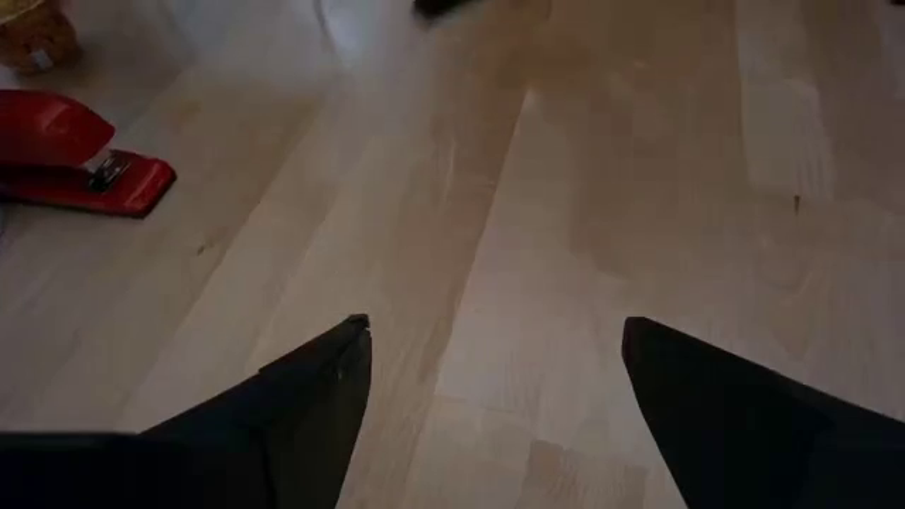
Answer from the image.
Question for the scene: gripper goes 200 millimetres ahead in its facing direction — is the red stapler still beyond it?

Nope.

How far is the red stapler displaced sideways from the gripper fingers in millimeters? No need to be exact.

left by 214

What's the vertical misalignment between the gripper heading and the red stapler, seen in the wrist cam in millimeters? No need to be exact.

up by 23

